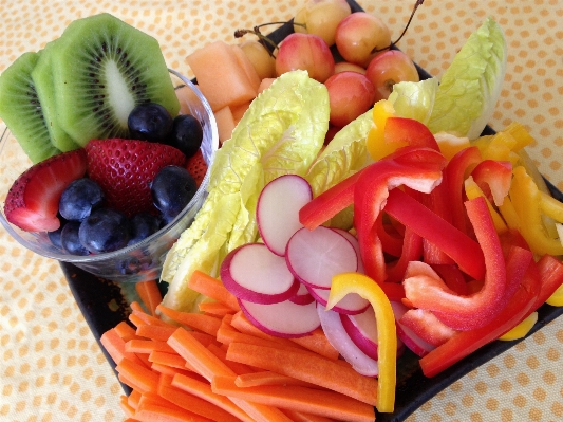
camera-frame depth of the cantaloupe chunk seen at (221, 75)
It's roughly 0.411 m from the lens.
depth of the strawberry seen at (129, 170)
It's roughly 0.350 m from the lens.
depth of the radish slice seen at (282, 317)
It's roughly 0.321 m from the lens.
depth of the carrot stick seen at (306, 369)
It's roughly 0.309 m from the lens.
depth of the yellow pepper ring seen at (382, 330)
It's roughly 0.301 m from the lens.
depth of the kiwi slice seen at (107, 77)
It's roughly 0.366 m from the lens.
